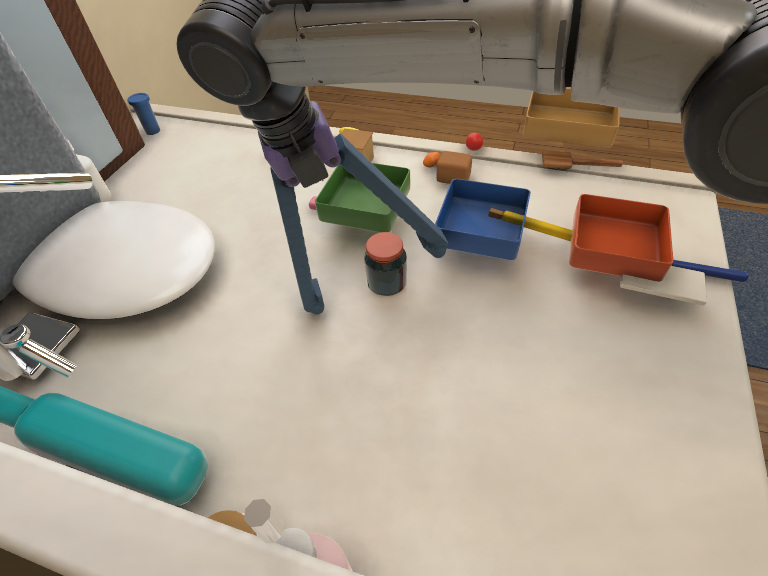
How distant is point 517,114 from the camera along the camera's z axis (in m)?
2.91

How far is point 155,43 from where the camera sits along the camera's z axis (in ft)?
4.32

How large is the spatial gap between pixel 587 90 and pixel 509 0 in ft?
0.27

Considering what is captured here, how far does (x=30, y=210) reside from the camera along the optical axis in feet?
2.65

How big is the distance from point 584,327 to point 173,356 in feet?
2.11

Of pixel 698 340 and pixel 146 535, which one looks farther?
pixel 698 340

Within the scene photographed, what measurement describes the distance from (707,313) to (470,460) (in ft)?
1.50

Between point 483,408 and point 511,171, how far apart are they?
0.56 meters

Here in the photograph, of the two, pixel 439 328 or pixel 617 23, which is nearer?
pixel 617 23

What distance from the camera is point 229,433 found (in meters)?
0.67

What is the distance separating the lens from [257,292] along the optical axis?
0.84 metres

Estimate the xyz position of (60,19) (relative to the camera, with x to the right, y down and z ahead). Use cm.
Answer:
(-61.2, -50.8, 91.3)

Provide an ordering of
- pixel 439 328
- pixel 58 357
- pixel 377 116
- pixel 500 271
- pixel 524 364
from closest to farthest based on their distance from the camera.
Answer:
pixel 58 357 → pixel 524 364 → pixel 439 328 → pixel 500 271 → pixel 377 116

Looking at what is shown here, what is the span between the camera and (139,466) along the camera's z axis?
1.846ft

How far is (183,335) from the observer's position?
783mm

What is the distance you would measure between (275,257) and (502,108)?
2507 millimetres

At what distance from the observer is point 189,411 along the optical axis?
692mm

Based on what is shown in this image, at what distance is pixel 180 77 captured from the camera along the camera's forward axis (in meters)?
1.43

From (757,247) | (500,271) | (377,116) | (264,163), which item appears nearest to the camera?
(500,271)

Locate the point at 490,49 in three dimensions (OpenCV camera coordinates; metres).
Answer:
(0.076, -0.171, 0.346)

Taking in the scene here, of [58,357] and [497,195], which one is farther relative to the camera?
[497,195]

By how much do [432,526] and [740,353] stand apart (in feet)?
1.70

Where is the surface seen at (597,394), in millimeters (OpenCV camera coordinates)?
(299, 149, 676)
